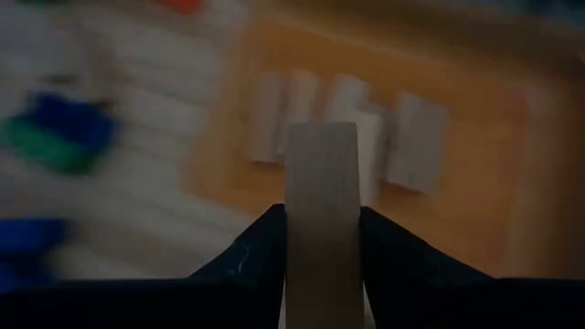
Prompt: Distance to the orange tray at (475, 210) exceeds distance to the tan wooden block at (319, 210) by how much? Give it in mm. No need to be exact.
Response: 138

Prompt: how far is it the orange tray at (475, 210) to the tan wooden block at (319, 210)
Give it in mm. No need to be exact.
Response: 196

Prompt: From the camera, how far is the surface at (7, 230)? Give it in mm. No need to be exact.
Response: 212

